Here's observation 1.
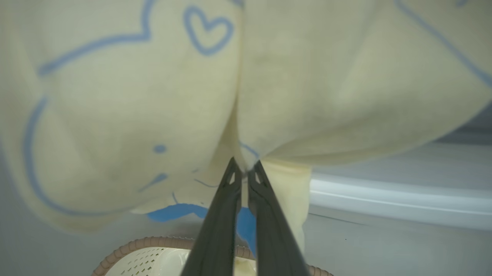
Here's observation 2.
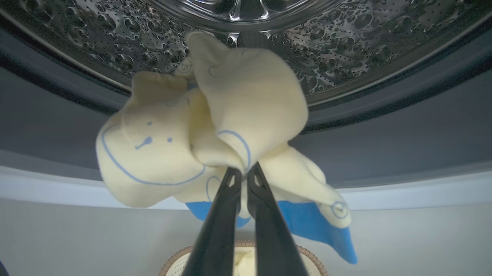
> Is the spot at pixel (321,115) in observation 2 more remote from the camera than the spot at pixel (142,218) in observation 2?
Nope
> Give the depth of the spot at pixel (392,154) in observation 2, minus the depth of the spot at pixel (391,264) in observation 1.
-209 millimeters
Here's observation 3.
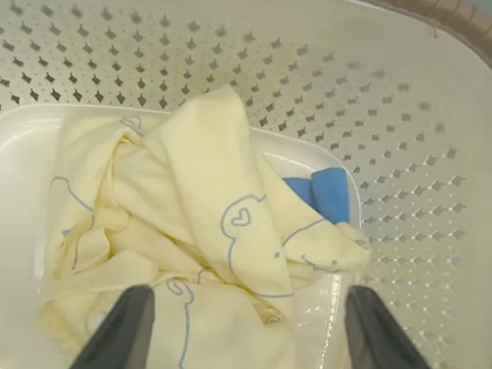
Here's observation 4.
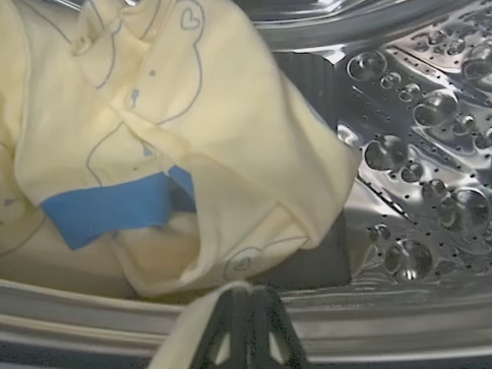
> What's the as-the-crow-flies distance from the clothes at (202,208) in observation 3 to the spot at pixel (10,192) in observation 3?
124 millimeters
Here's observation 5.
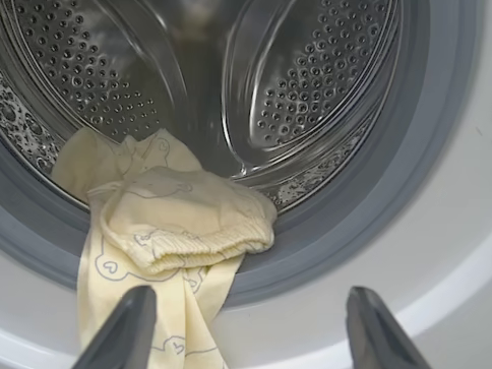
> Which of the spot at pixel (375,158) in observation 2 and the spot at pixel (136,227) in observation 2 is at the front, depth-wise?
The spot at pixel (375,158) in observation 2
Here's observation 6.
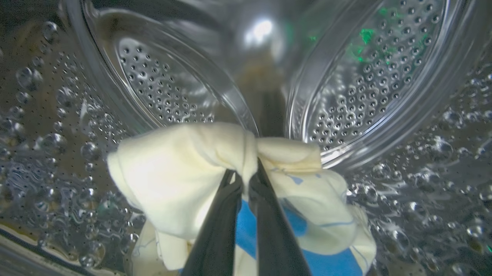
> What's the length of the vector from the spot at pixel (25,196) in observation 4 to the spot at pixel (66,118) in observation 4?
44 millimeters
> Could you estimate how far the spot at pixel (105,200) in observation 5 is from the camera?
402 millimeters
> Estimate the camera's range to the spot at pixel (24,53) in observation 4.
242 millimeters
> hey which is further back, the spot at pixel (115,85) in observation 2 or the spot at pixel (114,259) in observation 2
The spot at pixel (114,259) in observation 2
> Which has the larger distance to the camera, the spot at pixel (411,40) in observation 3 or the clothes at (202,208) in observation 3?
The clothes at (202,208) in observation 3
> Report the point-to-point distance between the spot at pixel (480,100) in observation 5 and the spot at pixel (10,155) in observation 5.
330 millimeters
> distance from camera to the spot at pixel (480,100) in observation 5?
287 millimeters
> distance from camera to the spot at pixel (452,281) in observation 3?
232 millimeters
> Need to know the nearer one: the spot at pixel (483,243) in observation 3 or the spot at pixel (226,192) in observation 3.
The spot at pixel (483,243) in observation 3
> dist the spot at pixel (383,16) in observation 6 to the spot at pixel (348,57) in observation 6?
60 millimeters
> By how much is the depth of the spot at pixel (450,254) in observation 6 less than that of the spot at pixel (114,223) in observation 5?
191 millimeters
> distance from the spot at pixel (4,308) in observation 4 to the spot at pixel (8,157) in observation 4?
108 millimeters
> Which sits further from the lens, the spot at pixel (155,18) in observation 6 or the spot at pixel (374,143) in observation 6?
The spot at pixel (374,143) in observation 6
